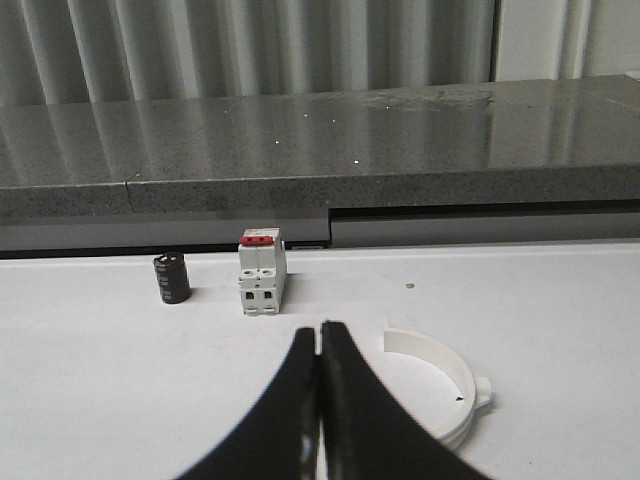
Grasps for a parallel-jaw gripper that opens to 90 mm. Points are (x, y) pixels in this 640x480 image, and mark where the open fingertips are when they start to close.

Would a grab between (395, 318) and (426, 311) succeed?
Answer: No

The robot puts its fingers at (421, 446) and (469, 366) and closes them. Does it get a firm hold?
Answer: Yes

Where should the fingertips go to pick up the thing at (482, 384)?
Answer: [[433, 375], [470, 367]]

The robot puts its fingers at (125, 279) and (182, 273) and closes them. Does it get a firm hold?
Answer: No

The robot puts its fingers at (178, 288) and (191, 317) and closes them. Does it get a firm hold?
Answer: No

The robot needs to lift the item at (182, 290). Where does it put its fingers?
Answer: [[140, 292], [206, 277]]

